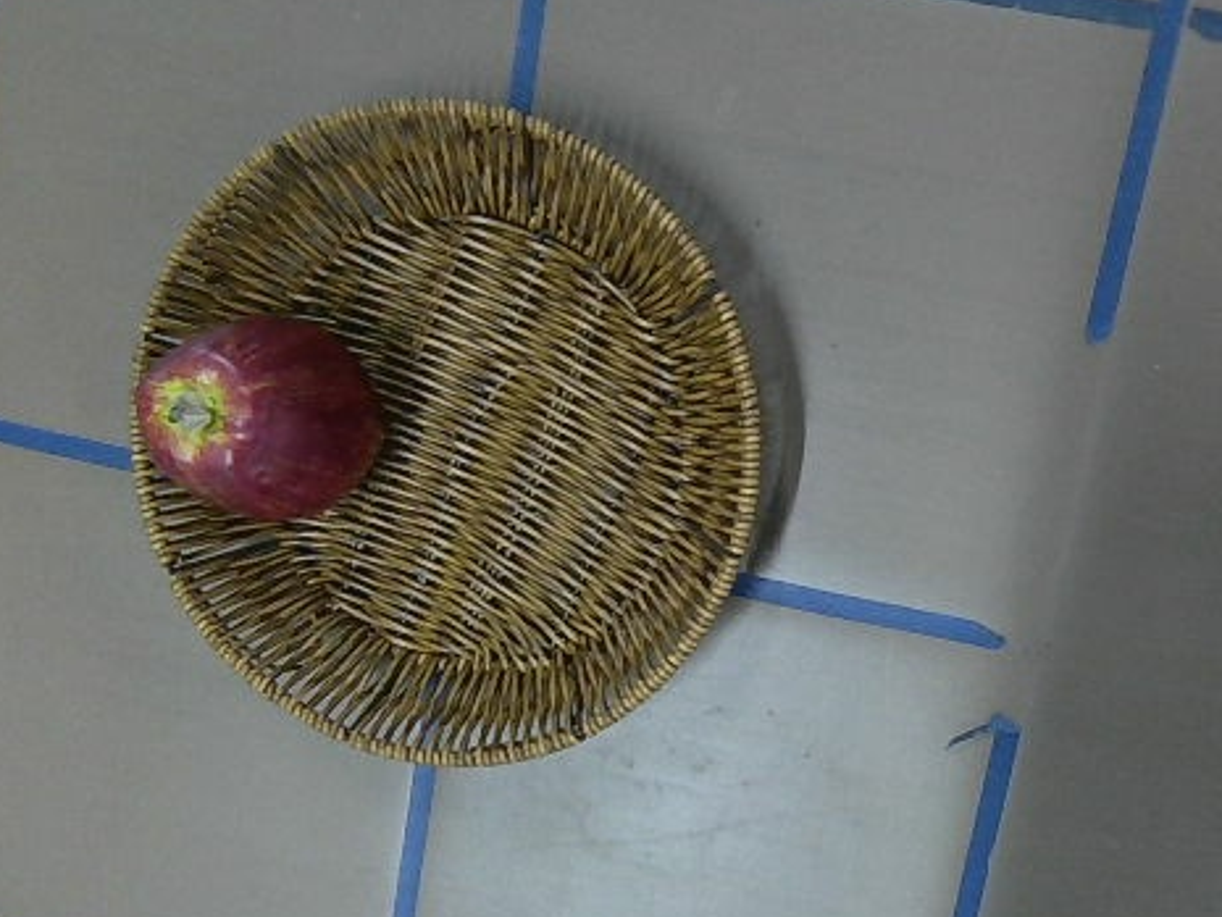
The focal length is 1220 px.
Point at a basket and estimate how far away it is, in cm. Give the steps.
Pixel: (537, 545)
Opposite edges: (446, 101), (446, 763)
Size in pixels = 763 - 101 = 662 px
Physical size ≈ 24.8 cm
Distance = focal length * physical size / size in pixels = 1220 * 24.8 / 662 = 45.7 cm
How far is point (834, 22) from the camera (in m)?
0.46
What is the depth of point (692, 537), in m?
0.48
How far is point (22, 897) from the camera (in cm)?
56.0
